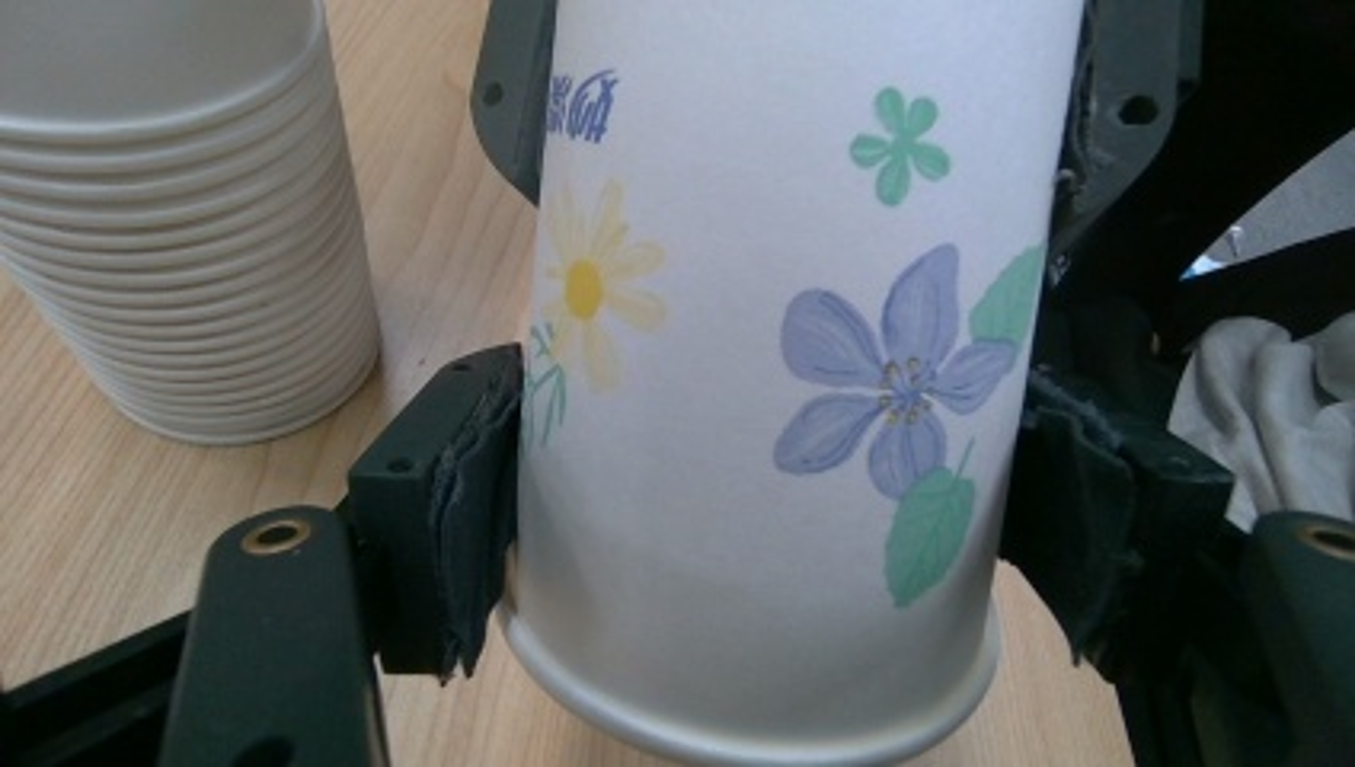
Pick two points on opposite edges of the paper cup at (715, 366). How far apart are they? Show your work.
Actual size ≈ 5.1 cm
Edges: (529, 350), (1020, 393)
Size in pixels = √((1020 − 529)² + (393 − 350)²) = 493 px
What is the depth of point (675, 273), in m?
0.063
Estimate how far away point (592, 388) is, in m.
0.069
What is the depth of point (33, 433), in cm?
17.4
